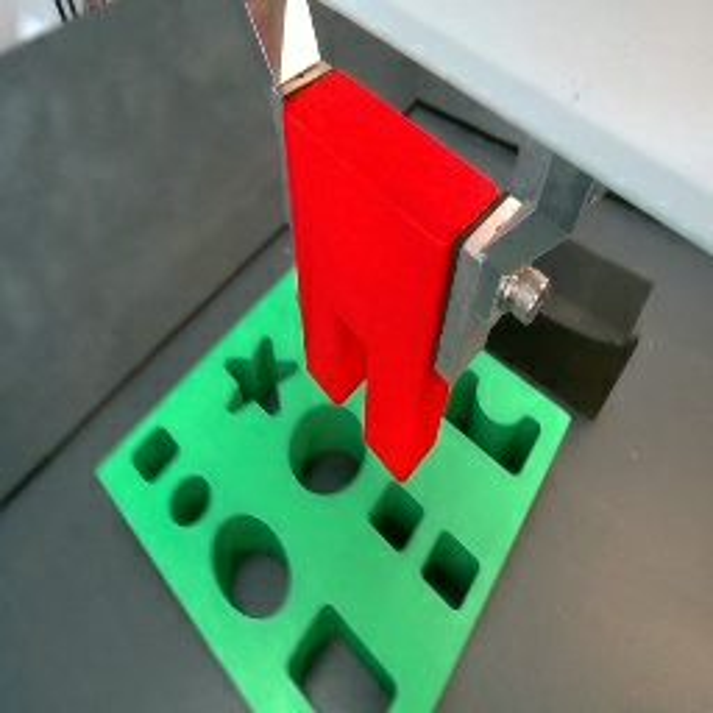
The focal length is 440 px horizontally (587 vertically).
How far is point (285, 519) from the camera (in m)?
0.270
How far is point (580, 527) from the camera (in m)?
0.311
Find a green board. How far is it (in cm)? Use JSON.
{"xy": [246, 463], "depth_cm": 28.9}
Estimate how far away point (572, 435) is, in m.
0.347
